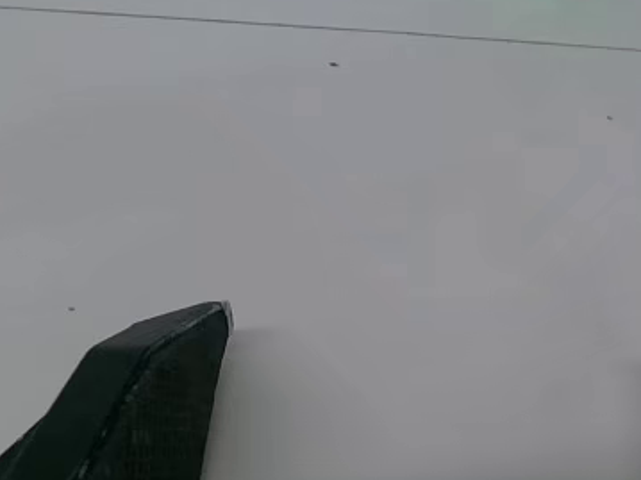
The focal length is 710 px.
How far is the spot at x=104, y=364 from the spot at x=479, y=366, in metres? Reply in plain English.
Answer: A straight line from the spot at x=104, y=364 to the spot at x=479, y=366 would be 0.062 m long.
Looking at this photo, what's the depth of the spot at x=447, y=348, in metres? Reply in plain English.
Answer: The camera is separated from the spot at x=447, y=348 by 0.115 m.
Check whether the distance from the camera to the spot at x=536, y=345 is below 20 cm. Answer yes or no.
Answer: Yes
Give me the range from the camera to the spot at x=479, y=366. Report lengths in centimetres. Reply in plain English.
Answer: From the lens, the spot at x=479, y=366 is about 11.3 cm away.
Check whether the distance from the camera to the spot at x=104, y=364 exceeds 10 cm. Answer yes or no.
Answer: No
